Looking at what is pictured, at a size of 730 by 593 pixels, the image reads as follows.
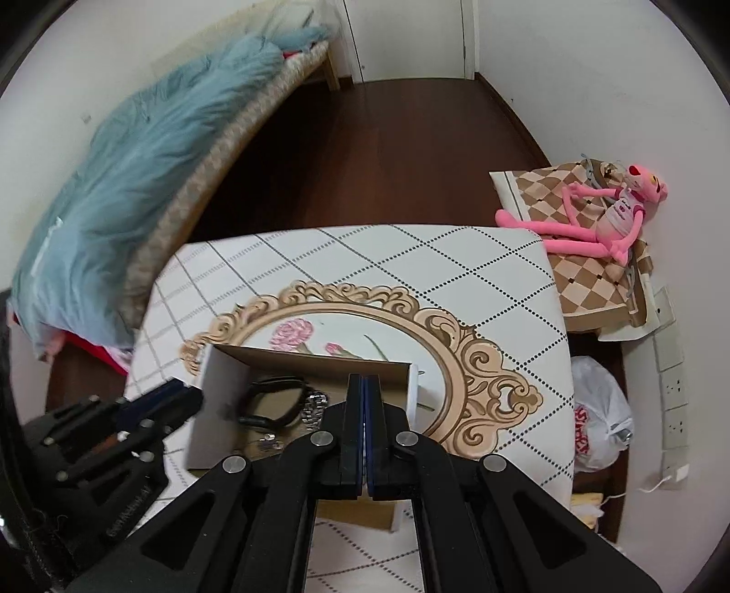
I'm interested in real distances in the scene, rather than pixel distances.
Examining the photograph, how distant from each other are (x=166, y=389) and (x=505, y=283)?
1.054ft

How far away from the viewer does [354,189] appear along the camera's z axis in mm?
1041

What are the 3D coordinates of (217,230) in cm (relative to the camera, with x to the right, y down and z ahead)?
(-63.3, -34.9, 108.1)

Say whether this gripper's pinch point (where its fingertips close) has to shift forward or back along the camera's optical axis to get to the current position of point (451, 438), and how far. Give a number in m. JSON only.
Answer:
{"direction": "forward", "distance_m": 0.093}

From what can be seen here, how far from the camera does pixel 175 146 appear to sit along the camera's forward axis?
0.465 meters

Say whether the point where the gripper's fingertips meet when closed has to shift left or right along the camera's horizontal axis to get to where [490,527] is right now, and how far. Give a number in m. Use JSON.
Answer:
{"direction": "right", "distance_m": 0.030}

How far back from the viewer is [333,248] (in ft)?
1.101

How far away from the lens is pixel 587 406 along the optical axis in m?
0.426

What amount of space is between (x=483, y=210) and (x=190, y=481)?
3.516ft

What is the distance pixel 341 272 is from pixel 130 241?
1.435 ft

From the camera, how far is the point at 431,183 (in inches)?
39.13

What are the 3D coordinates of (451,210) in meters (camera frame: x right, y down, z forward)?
(0.314, -0.351, 0.916)

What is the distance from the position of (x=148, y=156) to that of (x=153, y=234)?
0.189 metres

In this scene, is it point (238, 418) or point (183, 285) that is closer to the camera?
point (238, 418)

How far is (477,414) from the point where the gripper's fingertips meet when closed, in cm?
15.3

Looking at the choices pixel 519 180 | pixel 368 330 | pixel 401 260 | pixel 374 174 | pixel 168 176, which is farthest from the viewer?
pixel 374 174

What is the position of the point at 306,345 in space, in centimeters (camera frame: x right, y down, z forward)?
(-5.8, 3.7, 28.6)

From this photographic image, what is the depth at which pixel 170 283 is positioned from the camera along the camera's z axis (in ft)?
1.224

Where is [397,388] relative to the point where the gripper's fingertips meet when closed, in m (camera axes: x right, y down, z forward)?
(0.030, 0.034, 0.116)

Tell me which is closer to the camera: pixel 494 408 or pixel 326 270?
pixel 494 408

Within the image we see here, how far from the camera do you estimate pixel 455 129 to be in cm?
115.9

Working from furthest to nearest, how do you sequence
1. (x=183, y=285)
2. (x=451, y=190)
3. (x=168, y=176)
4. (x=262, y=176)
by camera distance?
1. (x=262, y=176)
2. (x=451, y=190)
3. (x=168, y=176)
4. (x=183, y=285)

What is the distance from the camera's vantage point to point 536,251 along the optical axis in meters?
0.287

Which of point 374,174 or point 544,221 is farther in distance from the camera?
point 374,174

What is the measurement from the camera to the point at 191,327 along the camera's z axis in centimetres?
32.6

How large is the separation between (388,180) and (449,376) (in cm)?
97.4

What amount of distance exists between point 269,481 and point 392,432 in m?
0.042
